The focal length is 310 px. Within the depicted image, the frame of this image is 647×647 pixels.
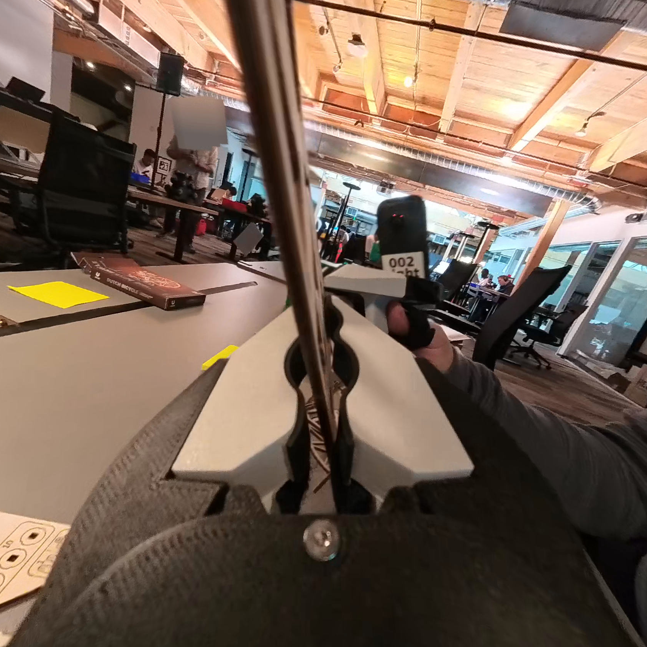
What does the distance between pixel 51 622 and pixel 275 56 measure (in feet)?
0.286

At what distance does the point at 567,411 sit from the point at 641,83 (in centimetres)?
378.7

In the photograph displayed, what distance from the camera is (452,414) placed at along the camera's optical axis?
76mm

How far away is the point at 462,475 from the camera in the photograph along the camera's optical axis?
0.063m

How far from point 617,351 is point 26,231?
7164 mm

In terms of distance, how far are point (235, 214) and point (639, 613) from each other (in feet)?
16.810

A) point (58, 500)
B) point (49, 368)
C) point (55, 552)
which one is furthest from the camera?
point (49, 368)

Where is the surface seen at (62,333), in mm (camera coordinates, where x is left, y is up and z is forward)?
(287, -11, 342)

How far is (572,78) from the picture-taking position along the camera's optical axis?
344.0cm

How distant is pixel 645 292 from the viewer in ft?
15.789

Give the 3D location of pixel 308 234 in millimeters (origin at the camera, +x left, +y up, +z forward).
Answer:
(3, 19, 67)

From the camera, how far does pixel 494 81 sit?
4.298 m

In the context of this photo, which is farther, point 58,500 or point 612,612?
point 58,500

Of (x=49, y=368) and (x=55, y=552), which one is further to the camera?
(x=49, y=368)

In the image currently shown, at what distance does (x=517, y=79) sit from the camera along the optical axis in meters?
4.128

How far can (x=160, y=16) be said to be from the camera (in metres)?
5.128

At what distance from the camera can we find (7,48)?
4.886m

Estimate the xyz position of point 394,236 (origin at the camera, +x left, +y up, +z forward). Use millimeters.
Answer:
(-67, 81, 291)

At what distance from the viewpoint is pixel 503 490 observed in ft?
0.197

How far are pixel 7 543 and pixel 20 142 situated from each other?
2.815m

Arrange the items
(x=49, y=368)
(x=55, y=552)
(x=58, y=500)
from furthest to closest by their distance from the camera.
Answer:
(x=49, y=368) → (x=58, y=500) → (x=55, y=552)

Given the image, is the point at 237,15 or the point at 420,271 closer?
the point at 237,15
